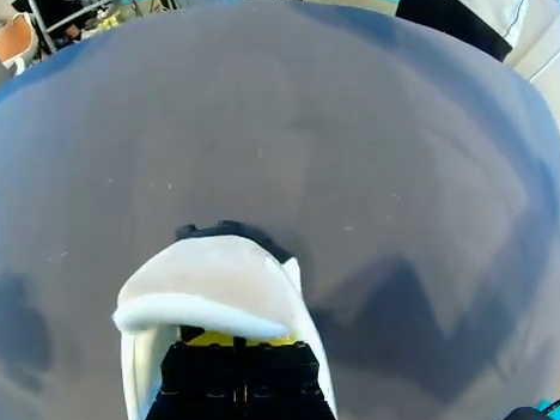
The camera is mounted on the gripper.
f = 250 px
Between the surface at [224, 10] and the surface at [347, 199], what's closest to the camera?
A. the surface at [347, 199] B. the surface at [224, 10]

A. the surface at [347, 199]

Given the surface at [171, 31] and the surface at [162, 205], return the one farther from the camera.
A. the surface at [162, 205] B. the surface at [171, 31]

B. the surface at [171, 31]

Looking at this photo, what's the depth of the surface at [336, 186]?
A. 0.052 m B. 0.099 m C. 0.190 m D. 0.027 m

C. 0.190 m

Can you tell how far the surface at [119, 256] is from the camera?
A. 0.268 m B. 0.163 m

B. 0.163 m

